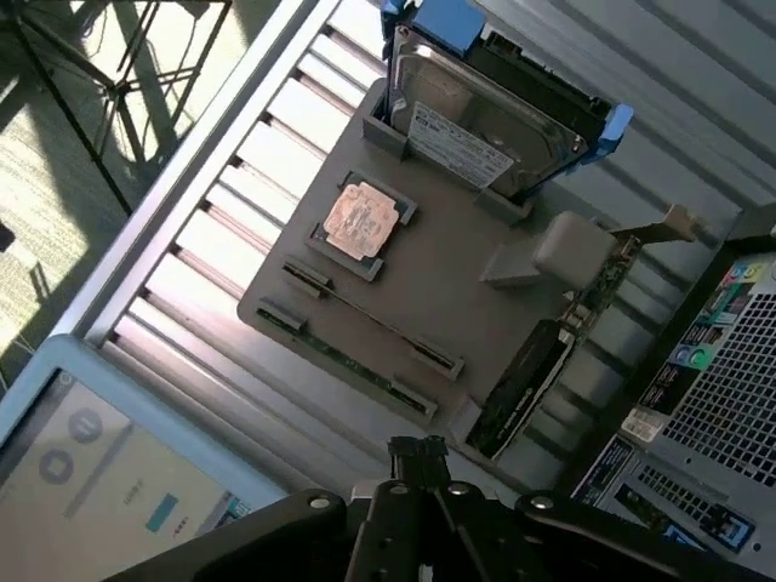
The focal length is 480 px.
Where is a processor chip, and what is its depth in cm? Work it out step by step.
Pixel: (361, 218)
Edges: (342, 251), (379, 190)
Apparent span = sqrt((379 - 342)^2 + (251 - 190)^2) = 71 px
Real span ≈ 5.0 cm
Depth = focal length * real span / apparent span = 480 * 5.0 / 71 = 33.8 cm
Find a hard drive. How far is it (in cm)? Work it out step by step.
Pixel: (486, 114)
Edges: (392, 57), (576, 160)
Apparent span = sqrt((576 - 392)^2 + (160 - 57)^2) = 211 px
Real span ≈ 10.0 cm
Depth = focal length * real span / apparent span = 480 * 10.0 / 211 = 22.7 cm
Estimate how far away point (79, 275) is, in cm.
113.9
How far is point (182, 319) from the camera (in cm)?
35.3
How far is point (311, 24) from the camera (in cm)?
35.4
